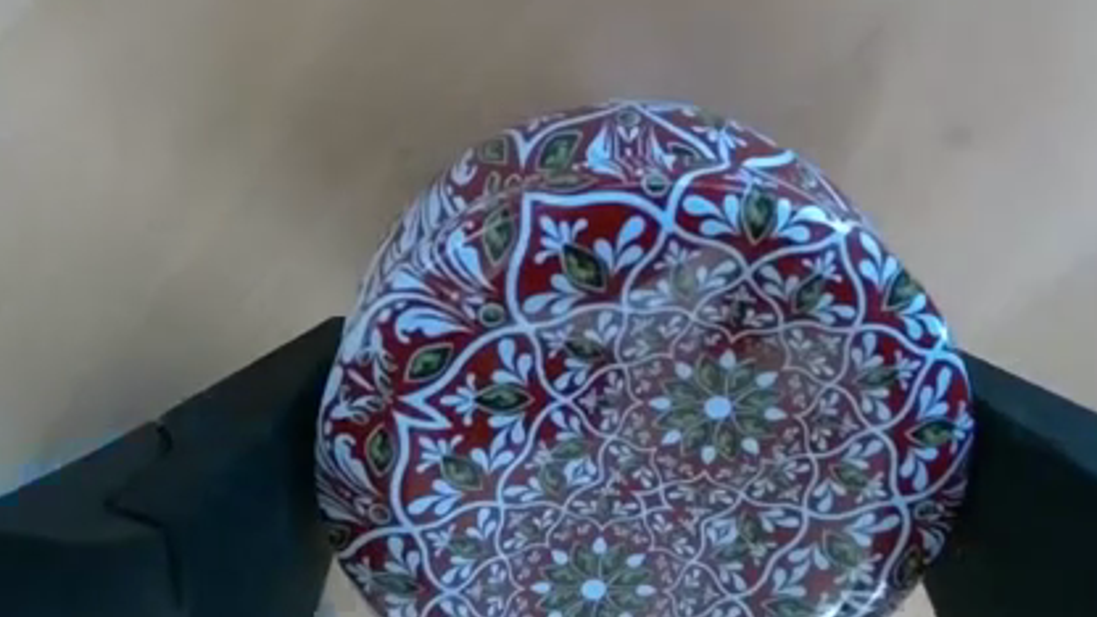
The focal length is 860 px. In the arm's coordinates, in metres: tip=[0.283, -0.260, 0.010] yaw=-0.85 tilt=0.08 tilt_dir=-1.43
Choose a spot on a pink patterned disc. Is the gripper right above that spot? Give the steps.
Pink patterned disc: at (644, 412)
Where the gripper would land: (611, 357)
Gap right in the image: about -0.002 m
Gap up in the image: about 0.013 m (measured parallel to the ground, though from here the point appears below the landing spot)
Image right, in the arm's axes = (cos(yaw), sin(yaw)) = (cos(-0.85), sin(-0.85)) = (0.660, -0.751)
Image up, in the arm's axes = (-sin(yaw), cos(yaw)) = (0.751, 0.660)
Move = gap right * image right + gap up * image up = -0.002 * (0.660, -0.751) + 0.013 * (0.751, 0.660) = (0.008, 0.010) m
Target = tip + move = (0.283, -0.260) + (0.008, 0.010) = (0.291, -0.250) m
Distance to move = sqrt(0.008^2 + 0.010^2) = 0.013 m
Lined up (within 0.02 m)? 0.013 < 0.02, so yes
